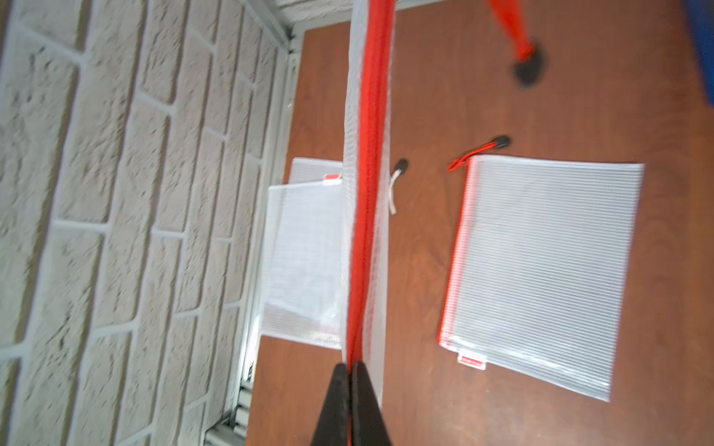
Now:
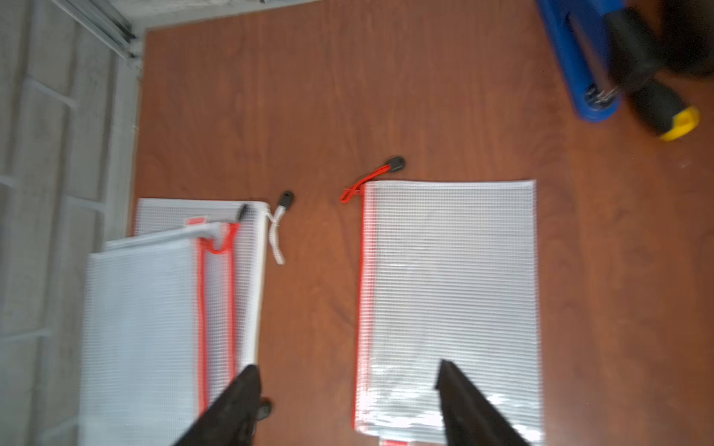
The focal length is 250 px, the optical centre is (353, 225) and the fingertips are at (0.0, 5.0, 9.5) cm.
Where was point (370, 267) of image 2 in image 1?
[467, 224]
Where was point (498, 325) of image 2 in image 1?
[581, 286]
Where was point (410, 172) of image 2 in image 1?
[514, 149]
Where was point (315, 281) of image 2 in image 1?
[418, 231]
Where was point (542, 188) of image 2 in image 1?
[651, 171]
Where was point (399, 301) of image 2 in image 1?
[489, 255]
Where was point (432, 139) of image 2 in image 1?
[540, 122]
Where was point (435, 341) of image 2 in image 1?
[516, 290]
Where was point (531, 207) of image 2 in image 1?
[635, 188]
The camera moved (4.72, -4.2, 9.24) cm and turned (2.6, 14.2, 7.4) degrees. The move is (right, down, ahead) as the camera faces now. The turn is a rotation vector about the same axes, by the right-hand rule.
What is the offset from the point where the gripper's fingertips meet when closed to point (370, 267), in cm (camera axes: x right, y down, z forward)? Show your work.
Same point in image 1: (467, 224)
Lens distortion: small, but non-square pixels can throw off triangulation
Depth ≈ 27.3 cm
Right of the camera ≈ 1.9 cm
Down from the camera ≈ 4.3 cm
Offset = (right, down, depth) - fingertips = (1.9, 4.3, 27.3) - (0.0, 5.0, 9.5) = (1.9, -0.7, 17.8) cm
Between the fingers? no
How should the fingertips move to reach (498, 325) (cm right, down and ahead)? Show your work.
Same point in image 1: (581, 286)
Lens distortion: small
Without the rotation = (581, 286) rotated by (-2.6, -14.2, -7.4) degrees = (494, 265)
Parallax in y = 265 - 325 = -60 px
Pixels from centre = 265 - 225 = 40 px
Depth = (focal length * move down - pixels from centre * move ahead) / parallax = (250 * (-4.2) - 40 * 9.24) / (-60) = (-1050 - 369.6) / (-60) = -1419.6 / (-60) = 23.7 cm
Right of the camera ≈ 13.8 cm
Down from the camera ≈ 8.8 cm
Offset = (right, down, depth) - fingertips = (13.8, 8.8, 23.7) - (0.0, 5.0, 9.5) = (13.8, 3.8, 14.2) cm
Between the fingers? no
